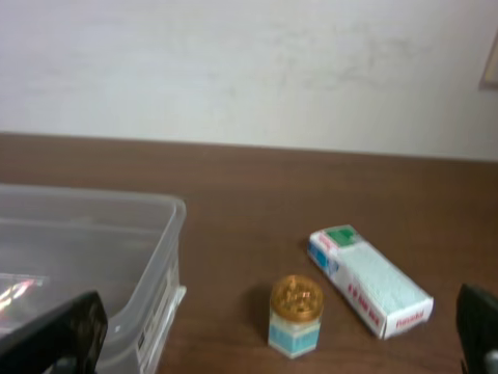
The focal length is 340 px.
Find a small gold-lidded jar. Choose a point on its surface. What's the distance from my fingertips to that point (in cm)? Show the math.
Where the fingertips would meet: pixel (266, 309), depth ≈ 9.5 cm
Small gold-lidded jar: pixel (296, 299), depth ≈ 24.9 cm
Forward = object depth - fingertip depth = 24.9 - 9.5 = 15.4 cm
Right of the fingertips ≈ 2.2 cm
Down from the fingertips ≈ 4.9 cm
Distance = √(forward² + right² + down²) = √(15.4² + 2.2² + 4.9²) = 16.3 cm
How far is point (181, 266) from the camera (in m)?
0.346
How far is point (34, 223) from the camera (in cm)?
29.7
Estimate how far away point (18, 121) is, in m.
0.623
